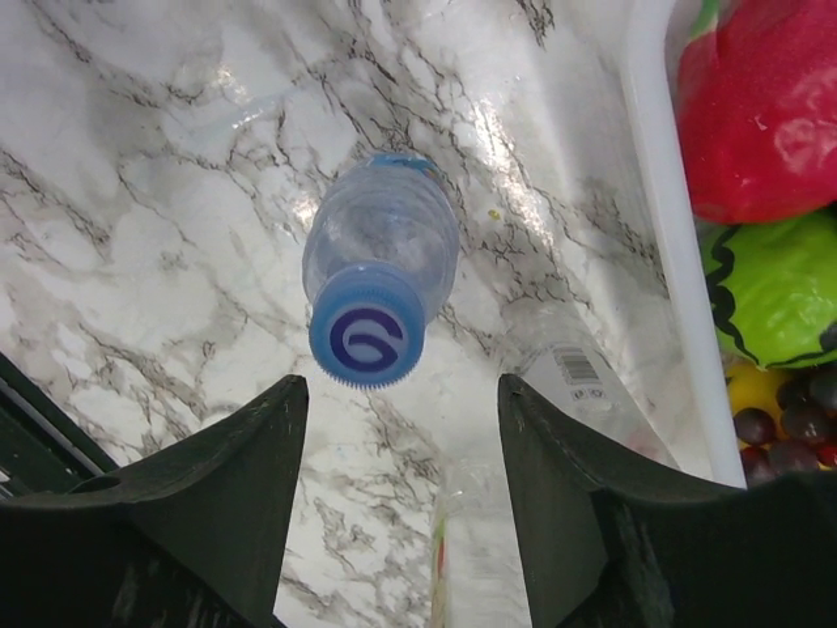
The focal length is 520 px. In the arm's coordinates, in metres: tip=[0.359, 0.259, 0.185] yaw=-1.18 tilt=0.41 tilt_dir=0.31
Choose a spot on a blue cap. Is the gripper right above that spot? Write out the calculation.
Blue cap: at (368, 319)
Going straight down, the gripper lands at: (401, 226)
Error right in the picture ≈ -0.007 m
Error up in the picture ≈ 0.025 m, after correcting for the viewing angle (in raw pixels, the point is below the landing spot)
Picture right, in the arm's axes = (cos(yaw), sin(yaw)) = (cos(-1.18), sin(-1.18)) = (0.381, -0.925)
Picture up, in the arm's axes = (-sin(yaw), cos(yaw)) = (0.925, 0.381)
Move = error right × picture right + error up × picture up = -0.007 × (0.381, -0.925) + 0.025 × (0.925, 0.381) = (0.020, 0.016) m
Goal = tip + move = (0.359, 0.259) + (0.020, 0.016) = (0.379, 0.275) m
Distance to move = √(0.020² + 0.016²) = 0.026 m
Lined up (within 0.02 m)? 0.026 ≥ 0.02, so no
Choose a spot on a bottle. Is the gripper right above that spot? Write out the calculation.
Bottle: at (382, 247)
Going straight down, the gripper lands at: (401, 226)
Error right in the picture ≈ -0.005 m
Error up in the picture ≈ 0.031 m, after correcting for the viewing angle (in raw pixels, the point is below the landing spot)
Picture right, in the arm's axes = (cos(yaw), sin(yaw)) = (cos(-1.18), sin(-1.18)) = (0.381, -0.925)
Picture up, in the arm's axes = (-sin(yaw), cos(yaw)) = (0.925, 0.381)
Move = error right × picture right + error up × picture up = -0.005 × (0.381, -0.925) + 0.031 × (0.925, 0.381) = (0.027, 0.016) m
Goal = tip + move = (0.359, 0.259) + (0.027, 0.016) = (0.386, 0.275) m
Distance to move = √(0.027² + 0.016²) = 0.031 m
Lined up (within 0.02 m)? 0.031 ≥ 0.02, so no
